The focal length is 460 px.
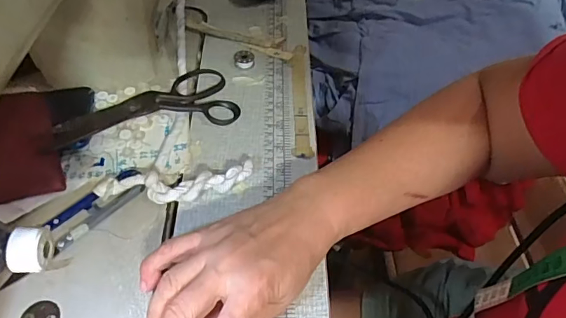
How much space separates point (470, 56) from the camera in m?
0.605

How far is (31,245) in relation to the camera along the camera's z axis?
190 millimetres

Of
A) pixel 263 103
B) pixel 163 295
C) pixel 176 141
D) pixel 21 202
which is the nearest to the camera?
pixel 163 295

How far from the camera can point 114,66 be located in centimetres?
40.9

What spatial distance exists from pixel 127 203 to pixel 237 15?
27.5 cm

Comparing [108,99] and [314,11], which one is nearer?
[108,99]

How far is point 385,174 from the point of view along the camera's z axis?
343 mm

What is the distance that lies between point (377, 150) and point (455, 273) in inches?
9.02

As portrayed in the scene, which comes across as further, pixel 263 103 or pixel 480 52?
pixel 480 52

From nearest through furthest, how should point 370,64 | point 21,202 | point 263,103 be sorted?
point 21,202 → point 263,103 → point 370,64

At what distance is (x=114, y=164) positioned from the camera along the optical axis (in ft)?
1.241

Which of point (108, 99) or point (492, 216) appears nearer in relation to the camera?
point (108, 99)

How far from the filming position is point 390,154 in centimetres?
35.3

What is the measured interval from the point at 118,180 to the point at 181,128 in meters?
0.074

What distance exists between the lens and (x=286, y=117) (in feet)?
1.402

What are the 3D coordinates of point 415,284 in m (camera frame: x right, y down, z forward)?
(0.144, 0.137, 0.499)

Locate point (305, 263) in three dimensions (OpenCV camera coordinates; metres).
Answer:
(0.015, 0.066, 0.292)

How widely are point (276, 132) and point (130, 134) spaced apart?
0.127m

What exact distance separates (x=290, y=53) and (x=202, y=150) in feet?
0.526

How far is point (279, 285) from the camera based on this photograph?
27.4 centimetres

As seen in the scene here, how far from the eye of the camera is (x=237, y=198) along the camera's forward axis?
366mm

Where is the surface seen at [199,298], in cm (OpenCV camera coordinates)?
(-4.8, 8.0, 26.2)

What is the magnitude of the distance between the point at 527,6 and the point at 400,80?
0.675ft
